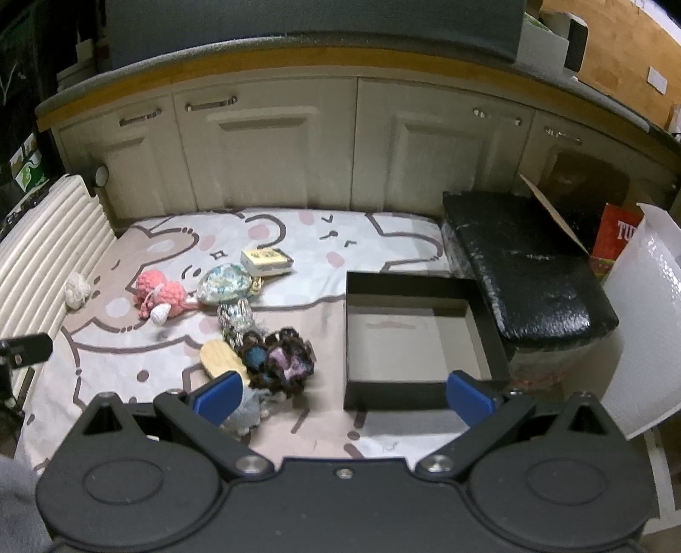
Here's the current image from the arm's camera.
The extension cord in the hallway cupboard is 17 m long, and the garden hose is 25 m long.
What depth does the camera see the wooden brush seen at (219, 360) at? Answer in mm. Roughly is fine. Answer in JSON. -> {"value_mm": 371}
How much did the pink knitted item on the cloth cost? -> I can't tell its price from the photo.
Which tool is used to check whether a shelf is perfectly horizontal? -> A spirit level
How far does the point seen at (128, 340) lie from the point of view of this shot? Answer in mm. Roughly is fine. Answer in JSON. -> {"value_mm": 406}
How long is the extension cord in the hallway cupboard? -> The extension cord is 17 m long.
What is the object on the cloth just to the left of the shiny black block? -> An open, empty black box
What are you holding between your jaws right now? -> I'm not holding anything; my jaws are open.
